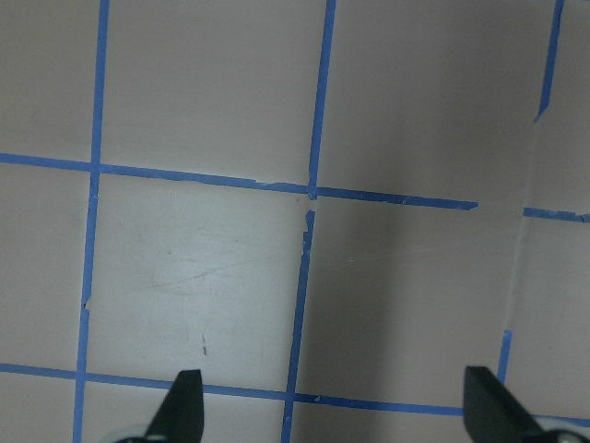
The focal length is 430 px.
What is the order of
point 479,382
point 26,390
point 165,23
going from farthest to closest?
point 26,390
point 165,23
point 479,382

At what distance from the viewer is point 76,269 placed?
18.75 inches

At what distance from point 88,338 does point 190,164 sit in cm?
22.8

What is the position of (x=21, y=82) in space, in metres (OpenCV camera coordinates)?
(-0.296, -0.151, 0.457)

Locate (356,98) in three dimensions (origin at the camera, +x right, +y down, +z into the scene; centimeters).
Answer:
(6.3, -13.5, 46.1)

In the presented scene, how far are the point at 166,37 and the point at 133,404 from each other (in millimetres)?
410

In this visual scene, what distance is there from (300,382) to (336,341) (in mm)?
62

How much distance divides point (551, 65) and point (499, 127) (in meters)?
0.09

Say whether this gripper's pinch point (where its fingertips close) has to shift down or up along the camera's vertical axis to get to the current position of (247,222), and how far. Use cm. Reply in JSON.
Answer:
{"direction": "up", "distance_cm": 5.8}

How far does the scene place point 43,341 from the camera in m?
0.48

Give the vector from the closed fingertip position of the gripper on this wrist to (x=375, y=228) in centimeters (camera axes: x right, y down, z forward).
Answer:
(7.4, -5.2, 31.4)

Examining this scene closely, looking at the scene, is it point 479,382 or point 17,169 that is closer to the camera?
point 479,382

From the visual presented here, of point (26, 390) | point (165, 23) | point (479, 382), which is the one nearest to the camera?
point (479, 382)

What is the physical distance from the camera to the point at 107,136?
1.519 ft

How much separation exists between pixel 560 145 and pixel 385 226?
210 mm

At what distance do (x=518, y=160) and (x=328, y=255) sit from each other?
23.3 cm

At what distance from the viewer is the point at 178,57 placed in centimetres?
45.6

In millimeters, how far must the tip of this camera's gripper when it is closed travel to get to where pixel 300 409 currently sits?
368

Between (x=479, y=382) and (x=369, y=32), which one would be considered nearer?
(x=479, y=382)

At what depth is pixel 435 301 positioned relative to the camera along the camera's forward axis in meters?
0.48

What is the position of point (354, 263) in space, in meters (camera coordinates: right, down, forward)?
(0.064, 0.045, 0.478)

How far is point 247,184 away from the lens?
469mm

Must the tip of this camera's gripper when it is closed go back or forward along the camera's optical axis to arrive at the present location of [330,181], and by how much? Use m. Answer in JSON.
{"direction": "forward", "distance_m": 0.309}

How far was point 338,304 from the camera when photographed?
482mm

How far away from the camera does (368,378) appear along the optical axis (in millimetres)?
491

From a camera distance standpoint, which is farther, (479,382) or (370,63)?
(370,63)

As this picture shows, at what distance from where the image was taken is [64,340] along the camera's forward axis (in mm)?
483
